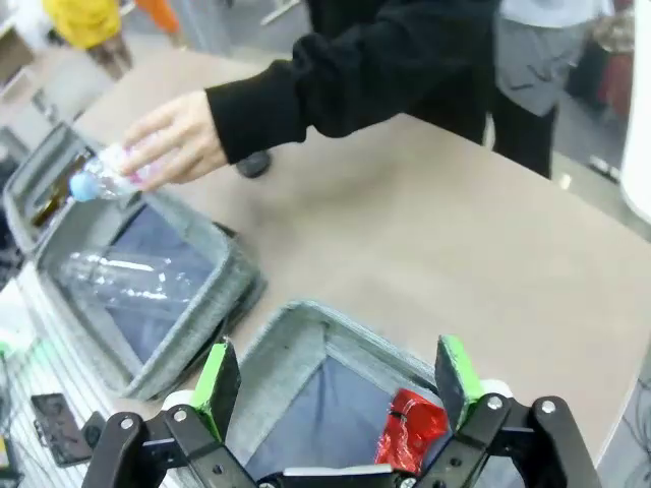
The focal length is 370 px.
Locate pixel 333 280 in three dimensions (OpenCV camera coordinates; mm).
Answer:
(8, 31, 432)

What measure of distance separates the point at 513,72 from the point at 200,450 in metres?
1.179

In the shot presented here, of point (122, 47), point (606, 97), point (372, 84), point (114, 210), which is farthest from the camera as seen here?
point (122, 47)

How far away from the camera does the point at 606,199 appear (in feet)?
4.307

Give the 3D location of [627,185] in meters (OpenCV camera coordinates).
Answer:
(0.464, -0.105, 0.427)

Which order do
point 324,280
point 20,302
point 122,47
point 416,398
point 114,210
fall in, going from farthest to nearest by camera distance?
point 122,47, point 20,302, point 114,210, point 324,280, point 416,398

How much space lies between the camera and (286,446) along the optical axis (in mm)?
346

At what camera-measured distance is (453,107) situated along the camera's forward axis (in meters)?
0.542

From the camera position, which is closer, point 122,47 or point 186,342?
point 186,342

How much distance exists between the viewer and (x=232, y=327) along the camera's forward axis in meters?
0.424

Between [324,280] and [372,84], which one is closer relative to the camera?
[372,84]

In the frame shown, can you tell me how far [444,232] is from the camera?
434 millimetres

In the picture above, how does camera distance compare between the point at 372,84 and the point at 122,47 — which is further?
the point at 122,47

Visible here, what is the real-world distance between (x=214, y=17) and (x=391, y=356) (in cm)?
212.9

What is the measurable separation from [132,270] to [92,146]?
0.260 m

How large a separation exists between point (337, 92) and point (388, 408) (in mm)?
321

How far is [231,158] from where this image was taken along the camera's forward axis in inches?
13.90

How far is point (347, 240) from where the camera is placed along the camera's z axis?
45.4 cm

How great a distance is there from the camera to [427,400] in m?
0.333

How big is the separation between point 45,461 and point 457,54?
0.985 m

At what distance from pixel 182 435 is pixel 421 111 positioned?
58.9 cm

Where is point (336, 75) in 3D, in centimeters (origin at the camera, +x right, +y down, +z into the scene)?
(1.0, -17.5, 33.5)

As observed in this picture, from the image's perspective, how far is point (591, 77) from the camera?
4.556 feet
